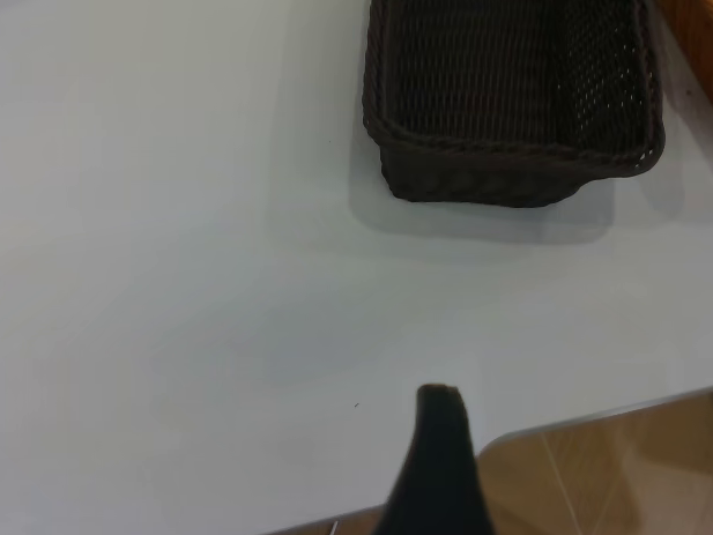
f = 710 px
depth from camera for the point at (142, 383)
I need it in millimetres. Roughly is fine. 487 millimetres
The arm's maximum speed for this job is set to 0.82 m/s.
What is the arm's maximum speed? The arm's maximum speed is 0.82 m/s.
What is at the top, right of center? It is a dark woven basket.
Where along the depth axis is the brown tiled floor at (629, 475), counting from the camera? I need it in millimetres. Roughly is fine. 1293 millimetres
What is the distance between the camera and the black basket at (514, 104)? I need it in millimetres. Roughly is fine. 580 millimetres
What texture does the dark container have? A woven, wicker-like texture
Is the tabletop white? Yes, it's white.
